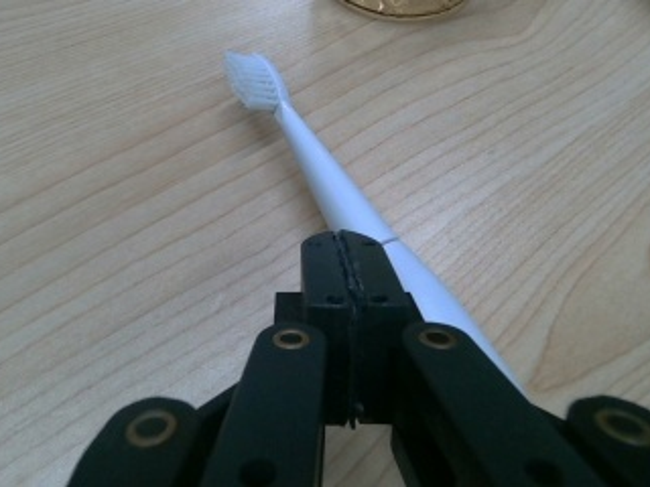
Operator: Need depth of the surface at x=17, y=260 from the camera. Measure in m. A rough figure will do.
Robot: 0.12
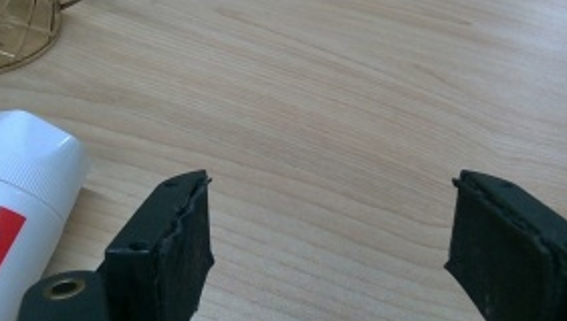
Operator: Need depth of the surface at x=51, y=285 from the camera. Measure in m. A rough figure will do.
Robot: 0.07
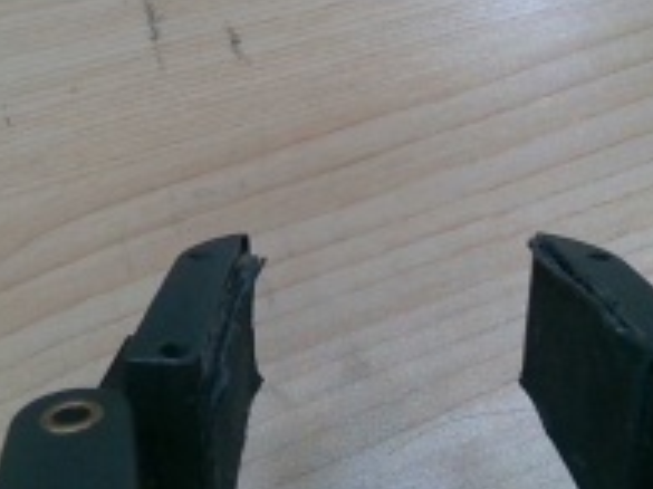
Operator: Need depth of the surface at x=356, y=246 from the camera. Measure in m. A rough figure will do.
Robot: 0.16
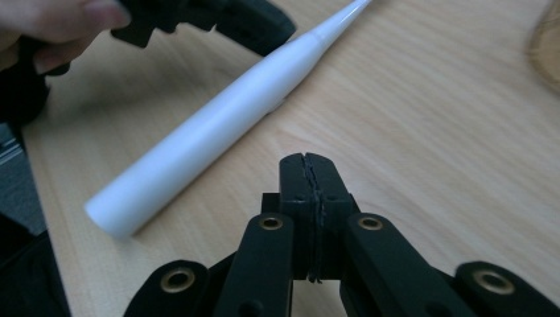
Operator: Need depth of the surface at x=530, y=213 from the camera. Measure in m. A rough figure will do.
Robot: 0.12
